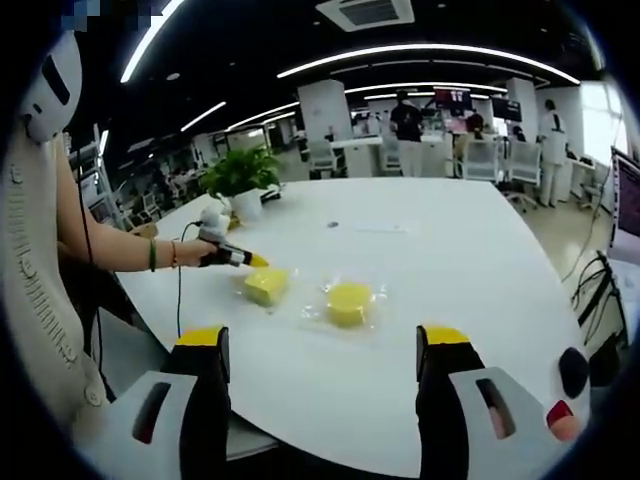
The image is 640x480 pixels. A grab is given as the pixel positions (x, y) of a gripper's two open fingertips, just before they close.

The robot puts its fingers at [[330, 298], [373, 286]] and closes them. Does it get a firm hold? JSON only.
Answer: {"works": false, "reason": "slips"}

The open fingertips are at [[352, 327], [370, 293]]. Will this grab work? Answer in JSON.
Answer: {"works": true}

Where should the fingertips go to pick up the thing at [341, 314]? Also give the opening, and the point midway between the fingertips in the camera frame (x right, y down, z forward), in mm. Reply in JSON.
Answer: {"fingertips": [[326, 310], [374, 302]], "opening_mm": 90, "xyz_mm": [54, 131, 375]}

